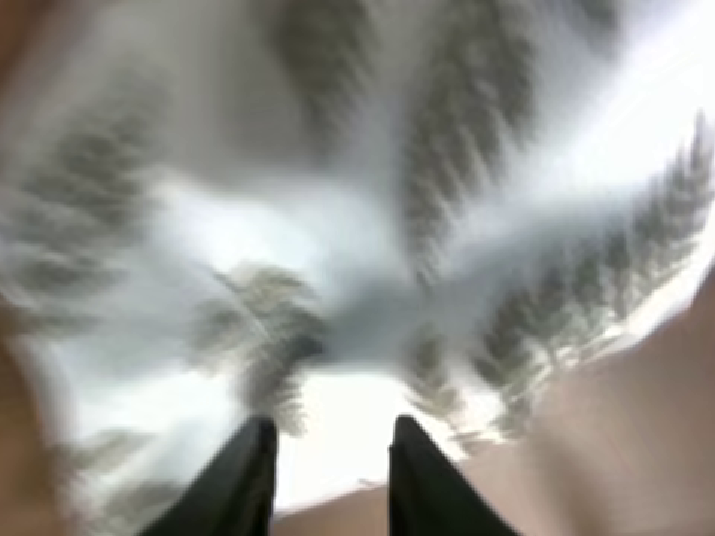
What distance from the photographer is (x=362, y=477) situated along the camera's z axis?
0.257 m

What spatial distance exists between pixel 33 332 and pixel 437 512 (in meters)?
0.268

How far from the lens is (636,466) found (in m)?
0.251

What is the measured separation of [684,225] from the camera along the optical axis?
21.4 centimetres

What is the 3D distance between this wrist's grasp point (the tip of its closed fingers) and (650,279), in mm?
188

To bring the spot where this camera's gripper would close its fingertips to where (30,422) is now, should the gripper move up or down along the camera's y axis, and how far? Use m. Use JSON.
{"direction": "down", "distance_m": 0.058}

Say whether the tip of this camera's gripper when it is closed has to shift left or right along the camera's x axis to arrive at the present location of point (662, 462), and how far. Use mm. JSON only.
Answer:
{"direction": "right", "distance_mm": 158}

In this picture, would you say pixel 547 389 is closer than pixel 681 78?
No

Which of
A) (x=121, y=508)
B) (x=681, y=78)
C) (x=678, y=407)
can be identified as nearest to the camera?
(x=681, y=78)

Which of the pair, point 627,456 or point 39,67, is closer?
point 39,67

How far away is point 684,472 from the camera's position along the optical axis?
0.820 ft

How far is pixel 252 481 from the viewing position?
79mm

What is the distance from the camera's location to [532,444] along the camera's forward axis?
0.252 metres

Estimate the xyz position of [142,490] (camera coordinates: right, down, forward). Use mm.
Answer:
(-129, 134, 280)

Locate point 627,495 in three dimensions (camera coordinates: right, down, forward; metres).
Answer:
(0.138, 0.117, 0.256)

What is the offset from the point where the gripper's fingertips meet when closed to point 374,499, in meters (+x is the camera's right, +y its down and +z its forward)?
(0.016, 0.092, 0.167)

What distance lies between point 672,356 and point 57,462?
341 mm

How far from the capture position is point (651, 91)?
198mm

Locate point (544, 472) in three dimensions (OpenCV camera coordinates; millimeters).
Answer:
(96, 106, 256)

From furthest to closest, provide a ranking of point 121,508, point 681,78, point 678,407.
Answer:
point 121,508
point 678,407
point 681,78

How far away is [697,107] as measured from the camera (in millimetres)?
200

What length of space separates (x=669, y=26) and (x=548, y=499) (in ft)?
0.743

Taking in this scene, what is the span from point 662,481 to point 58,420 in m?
0.329

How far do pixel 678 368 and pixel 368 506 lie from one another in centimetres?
16.9

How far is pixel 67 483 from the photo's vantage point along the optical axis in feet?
0.933

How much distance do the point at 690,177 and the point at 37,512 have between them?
40.3 centimetres

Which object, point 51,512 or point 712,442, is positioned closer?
point 712,442
